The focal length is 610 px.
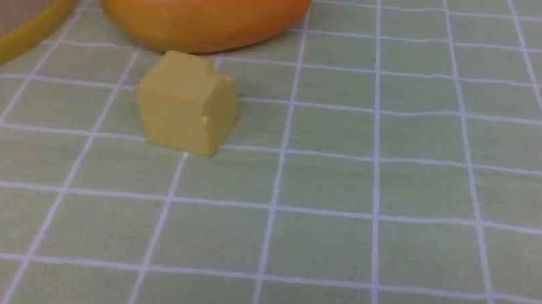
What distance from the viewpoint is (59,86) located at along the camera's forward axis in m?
0.36

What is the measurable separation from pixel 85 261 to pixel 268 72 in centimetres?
15.5

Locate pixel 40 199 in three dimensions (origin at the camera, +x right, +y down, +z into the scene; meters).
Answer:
(-0.106, 0.022, 0.301)

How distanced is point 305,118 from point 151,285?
0.13m

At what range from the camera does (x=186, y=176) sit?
309mm

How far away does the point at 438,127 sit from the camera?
333 mm

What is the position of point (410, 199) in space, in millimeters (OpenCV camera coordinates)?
(68, 23, 294)

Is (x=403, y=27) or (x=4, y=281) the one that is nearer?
(x=4, y=281)

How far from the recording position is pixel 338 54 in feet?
1.26

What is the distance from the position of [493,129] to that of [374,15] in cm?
13.0

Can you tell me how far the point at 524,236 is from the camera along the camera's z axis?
275mm

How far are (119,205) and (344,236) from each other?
0.347 ft

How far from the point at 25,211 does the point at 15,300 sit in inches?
1.90

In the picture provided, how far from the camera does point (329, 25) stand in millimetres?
409

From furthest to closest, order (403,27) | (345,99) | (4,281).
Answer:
(403,27), (345,99), (4,281)

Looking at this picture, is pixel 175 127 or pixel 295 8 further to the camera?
pixel 295 8

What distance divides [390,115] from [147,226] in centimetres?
14.5

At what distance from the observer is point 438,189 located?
29.8 centimetres

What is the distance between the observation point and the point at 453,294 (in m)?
0.25

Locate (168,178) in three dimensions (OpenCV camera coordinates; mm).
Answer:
(-50, 13, 308)

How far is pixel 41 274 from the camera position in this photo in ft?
0.89

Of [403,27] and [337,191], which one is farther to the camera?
[403,27]

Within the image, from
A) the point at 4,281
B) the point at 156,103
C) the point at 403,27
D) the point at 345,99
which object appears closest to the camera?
the point at 4,281
